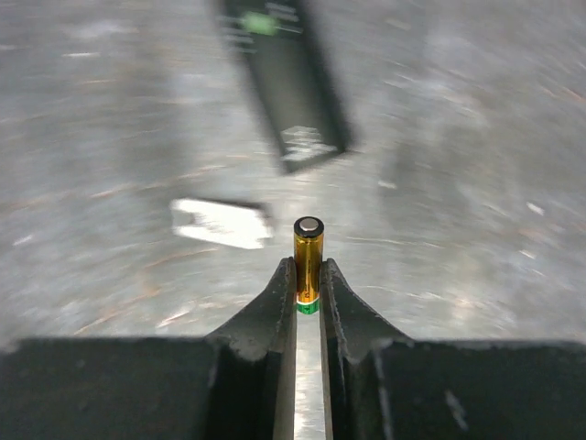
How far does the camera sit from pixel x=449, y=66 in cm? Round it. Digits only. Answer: 18
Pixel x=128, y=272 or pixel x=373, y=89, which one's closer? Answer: pixel x=373, y=89
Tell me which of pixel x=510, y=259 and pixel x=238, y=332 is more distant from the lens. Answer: pixel x=510, y=259
